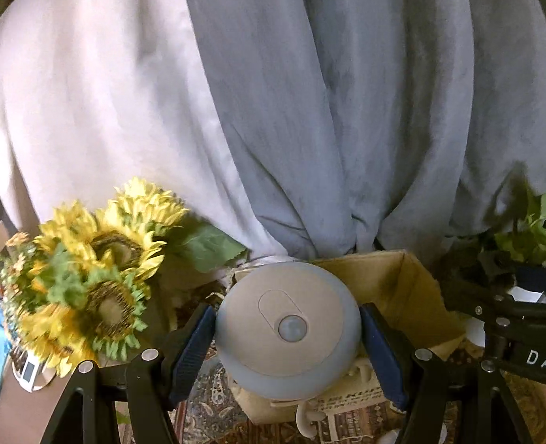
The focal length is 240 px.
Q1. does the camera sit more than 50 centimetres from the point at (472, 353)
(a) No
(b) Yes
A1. (a)

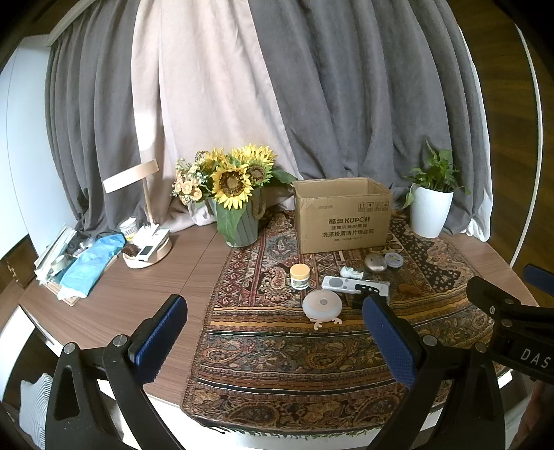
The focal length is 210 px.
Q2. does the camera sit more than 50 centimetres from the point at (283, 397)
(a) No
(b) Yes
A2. (a)

